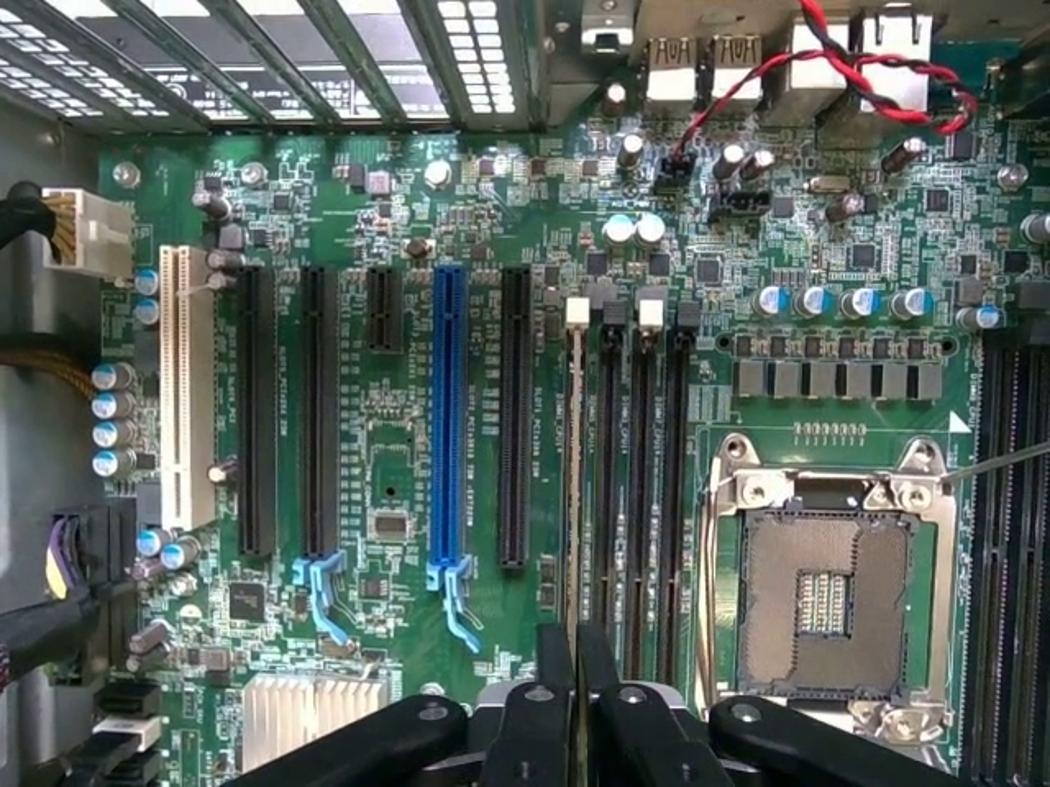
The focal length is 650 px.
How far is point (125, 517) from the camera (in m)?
0.21
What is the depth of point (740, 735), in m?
0.10
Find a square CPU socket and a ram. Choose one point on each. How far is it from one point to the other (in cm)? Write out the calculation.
Square CPU socket: at (819, 600), depth: about 19.9 cm
Ram: at (576, 491), depth: about 20.1 cm
Difference across the image: about 8.3 cm
Depth difference = 20.1 - 19.9 = 0.2 cm
Total distance = sqrt(difference across the image^2 + depth difference^2) = sqrt(8.3^2 + 0.2^2) = 8.3 cm
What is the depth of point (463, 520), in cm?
20.5
